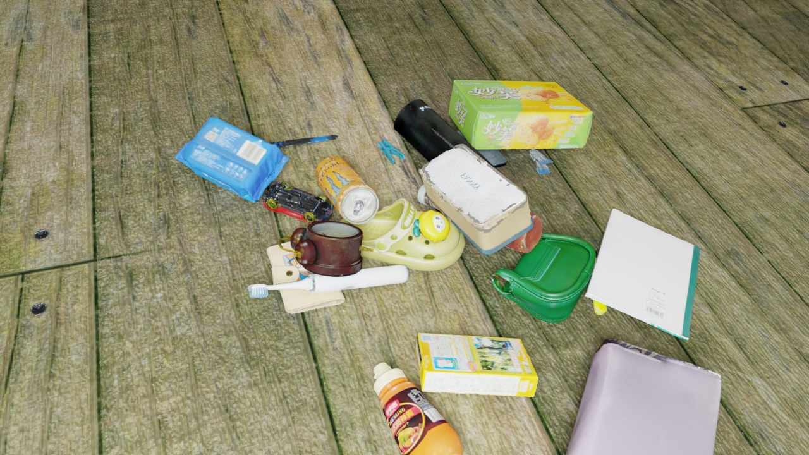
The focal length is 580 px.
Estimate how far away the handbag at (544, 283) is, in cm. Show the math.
Edge pixels: (582, 239), (531, 315)
Actual size ≈ 13.1 cm
Apparent size = √((582 − 531)² + (315 − 239)²) = 92 px
Depth = focal length × actual size / apparent size = 580 × 13.1 / 92 = 82.6 cm
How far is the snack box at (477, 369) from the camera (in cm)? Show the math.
Edge pixels: (418, 362), (533, 367)
Actual size ≈ 14.4 cm
Apparent size = √((533 − 418)² + (367 − 362)²) = 115 px
Depth = focal length × actual size / apparent size = 580 × 14.4 / 115 = 72.6 cm
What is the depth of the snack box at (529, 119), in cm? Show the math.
Edge pixels: (448, 115), (592, 115)
Actual size ≈ 25.5 cm
Apparent size = 592 − 448 = 144 px
Depth = focal length × actual size / apparent size = 580 × 25.5 / 144 = 102.7 cm
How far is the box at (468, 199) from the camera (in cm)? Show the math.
Edge pixels: (435, 157), (518, 238)
Actual size ≈ 16.0 cm
Apparent size = √((518 − 435)² + (238 − 157)²) = 116 px
Depth = focal length × actual size / apparent size = 580 × 16.0 / 116 = 80.0 cm
